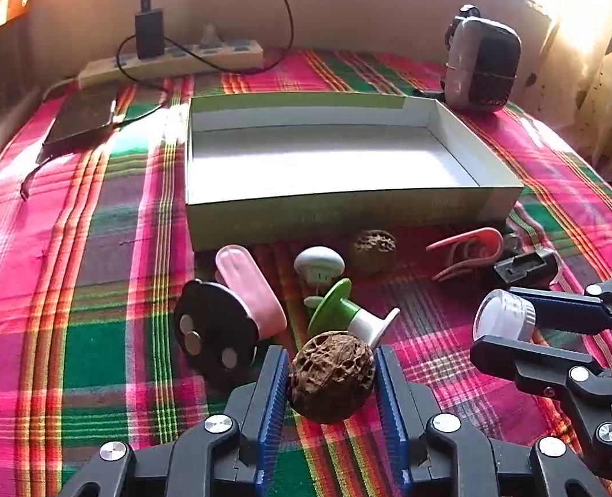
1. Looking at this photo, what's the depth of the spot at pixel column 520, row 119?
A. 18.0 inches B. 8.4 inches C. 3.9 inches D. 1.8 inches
A. 18.0 inches
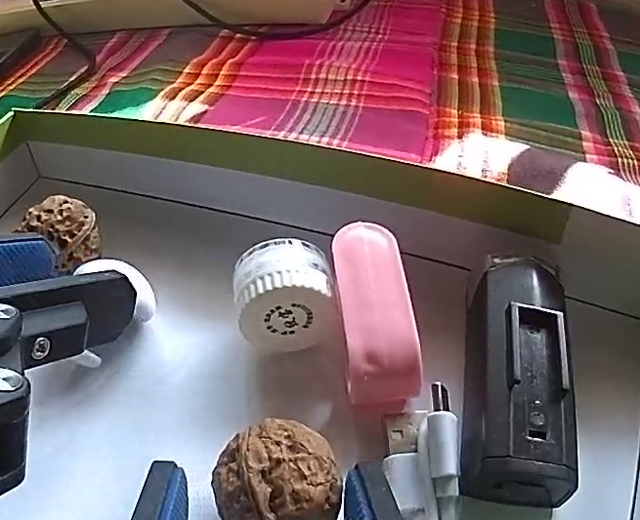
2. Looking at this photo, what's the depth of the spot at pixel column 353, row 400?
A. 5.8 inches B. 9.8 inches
A. 5.8 inches
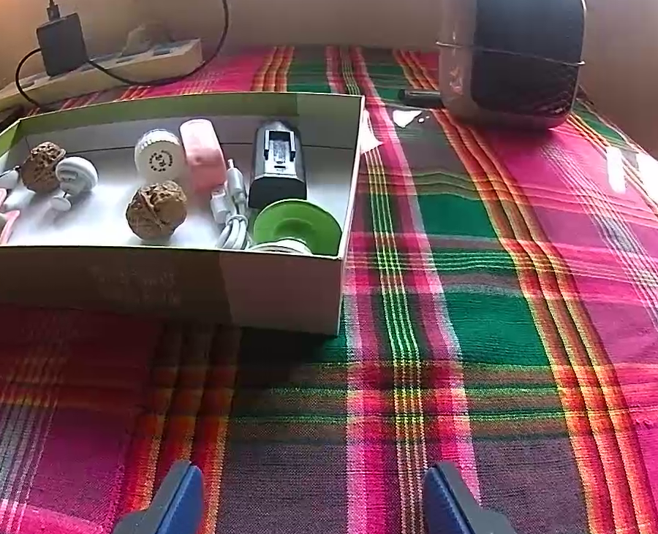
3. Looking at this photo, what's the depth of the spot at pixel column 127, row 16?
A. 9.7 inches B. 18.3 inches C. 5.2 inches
B. 18.3 inches
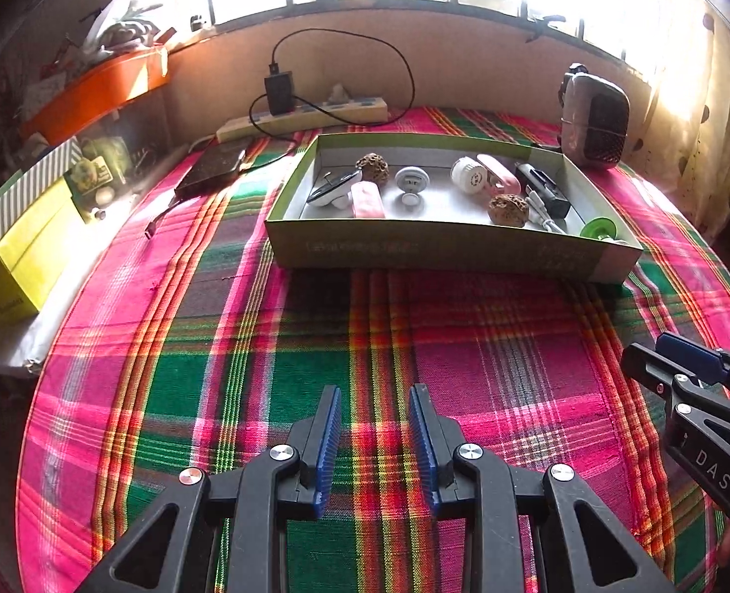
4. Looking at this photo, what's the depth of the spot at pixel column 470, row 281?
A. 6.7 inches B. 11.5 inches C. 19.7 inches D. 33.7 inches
A. 6.7 inches
